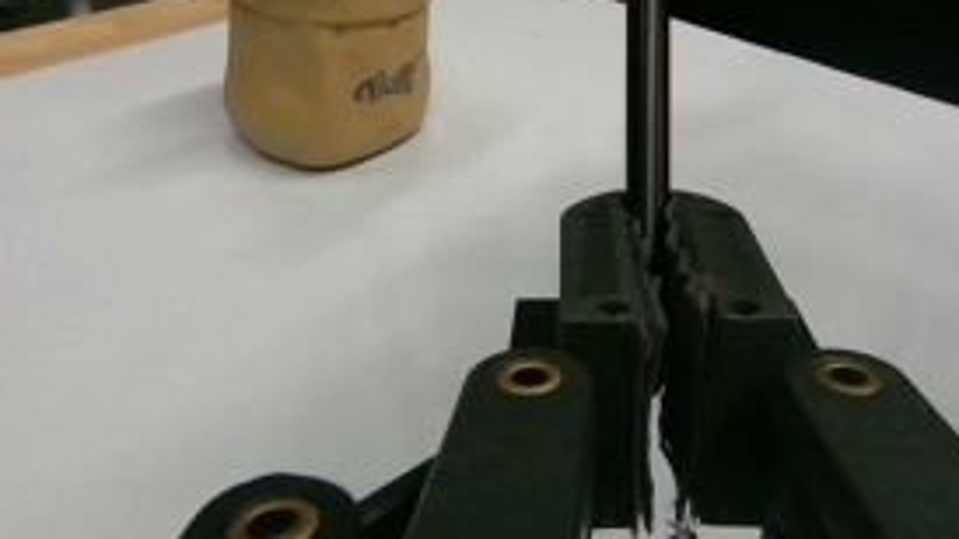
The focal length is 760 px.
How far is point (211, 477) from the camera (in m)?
0.185
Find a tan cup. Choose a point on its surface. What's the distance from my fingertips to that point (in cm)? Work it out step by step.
Where the fingertips would meet: pixel (638, 285), depth: about 11.4 cm
Tan cup: pixel (330, 50), depth: about 27.8 cm
Ahead = object depth - fingertip depth = 27.8 - 11.4 = 16.4 cm
Right of the fingertips: about -9.9 cm
Down from the fingertips: about -7.5 cm
Distance = sqrt(ahead^2 + right^2 + down^2) = sqrt(16.4^2 + (-9.9)^2 + (-7.5)^2) = 20.6 cm
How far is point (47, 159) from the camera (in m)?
0.284
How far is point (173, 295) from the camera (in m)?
0.235
